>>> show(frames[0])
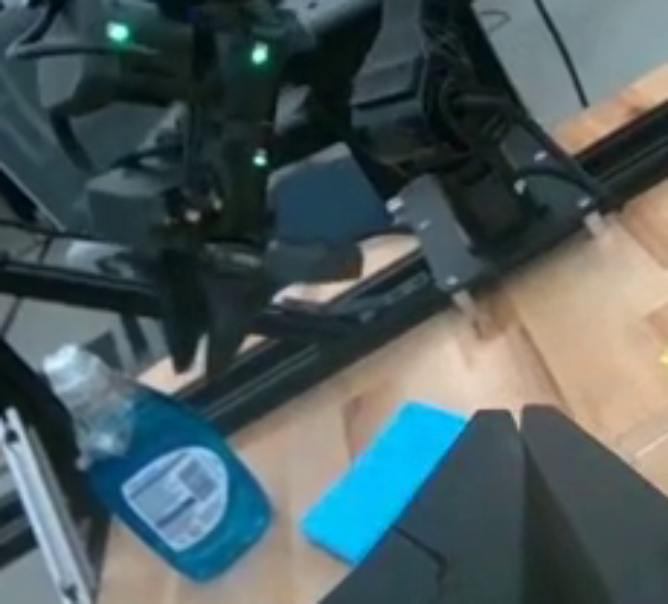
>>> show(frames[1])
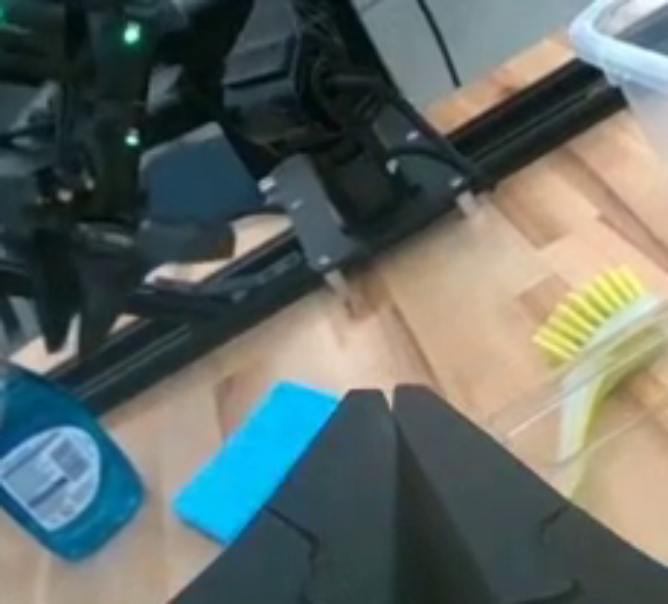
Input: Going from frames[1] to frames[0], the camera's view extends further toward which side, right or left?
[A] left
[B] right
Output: A
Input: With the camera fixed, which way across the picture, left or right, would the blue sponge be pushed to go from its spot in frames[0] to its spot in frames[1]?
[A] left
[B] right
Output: A
